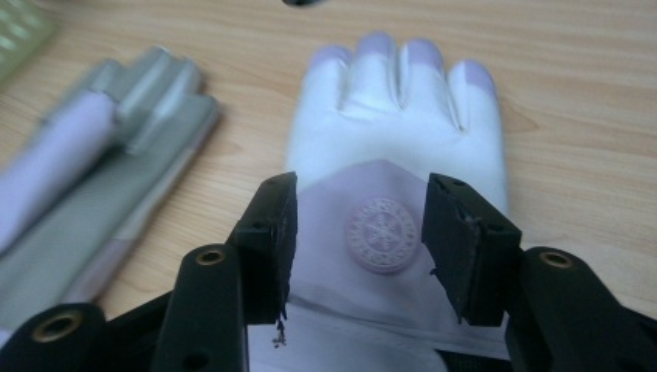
Prompt: How far is the white glove seen at 395,123 from me, looking through this camera? Give it in cm.
Response: ~15.5 cm

Prompt: Would you say the point at 121,289 is behind the point at 143,327, depth-wise, from the camera's view? Answer yes or no.
Response: yes

Prompt: Is it more than 10 cm from the camera to the point at 245,16? Answer yes or no.
Response: yes

Prompt: what is distance of the point at 485,289 to the camera
Give it in cm.
Response: ~7.3 cm

Prompt: Of the point at 478,312 and the point at 197,72, which has the smaller depth?
Response: the point at 478,312

Prompt: distance from camera to the point at 369,42? Give it in cm.
Response: ~20.4 cm

Prompt: What distance is there between the point at 121,289 and the white glove seen at 395,123? Give it in cm.
Response: ~16.8 cm

